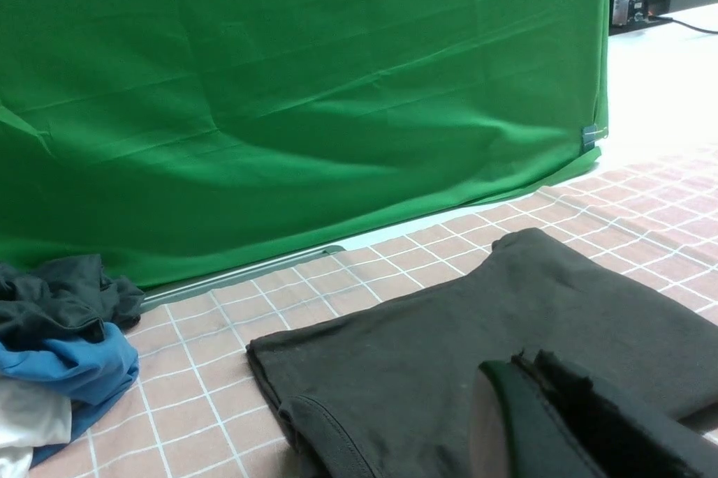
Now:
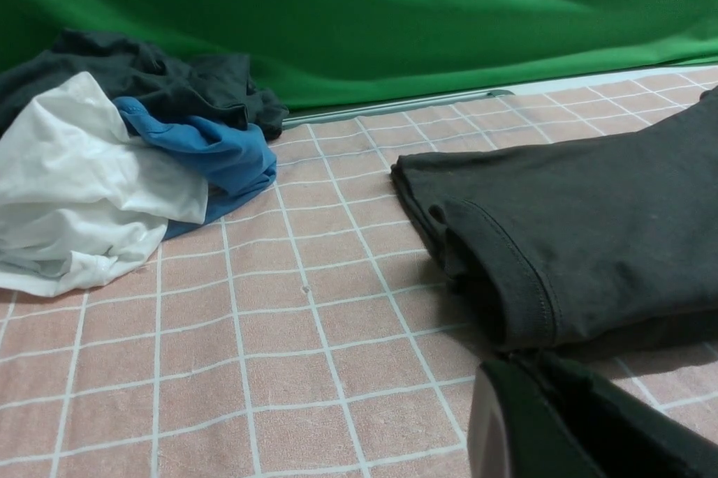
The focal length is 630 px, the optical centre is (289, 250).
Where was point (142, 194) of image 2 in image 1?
[3, 428]
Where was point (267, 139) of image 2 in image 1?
[126, 330]
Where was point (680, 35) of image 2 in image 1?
[472, 180]
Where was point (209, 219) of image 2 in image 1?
[75, 435]
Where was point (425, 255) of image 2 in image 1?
[284, 444]
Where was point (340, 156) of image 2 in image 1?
[198, 339]
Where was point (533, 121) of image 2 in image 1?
[363, 278]
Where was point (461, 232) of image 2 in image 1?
[307, 434]
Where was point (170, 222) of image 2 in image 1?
[35, 449]
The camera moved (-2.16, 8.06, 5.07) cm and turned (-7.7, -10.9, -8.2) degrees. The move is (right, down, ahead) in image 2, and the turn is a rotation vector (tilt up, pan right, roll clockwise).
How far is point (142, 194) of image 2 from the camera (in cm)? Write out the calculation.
In image 1: (3, 428)
Lens distortion: small
Corrected for the turn = (3, 428) rotated by (7.7, 10.9, 8.2) degrees = (128, 301)
Shift in y = 301 - 194 = 107 px
Pixels from centre = 301 - 250 = 51 px
Depth = (focal length * move down - pixels from centre * move ahead) / shift = (630 * 8.06 - 51 * 5.07) / 107 = (5077.8 - 258.57) / 107 = 4819.23 / 107 = 45.0 cm
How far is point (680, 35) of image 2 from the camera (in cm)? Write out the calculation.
In image 1: (472, 180)
Lens distortion: small
Corrected for the turn = (472, 180) rotated by (7.7, 10.9, 8.2) degrees = (633, 122)
Shift in y = 122 - 35 = 87 px
Pixels from centre = 122 - 250 = -128 px
Depth = (focal length * move down - pixels from centre * move ahead) / shift = (630 * 8.06 - (-128) * 5.07) / 87 = (5077.8 - (-648.96)) / 87 = 5726.76 / 87 = 65.8 cm
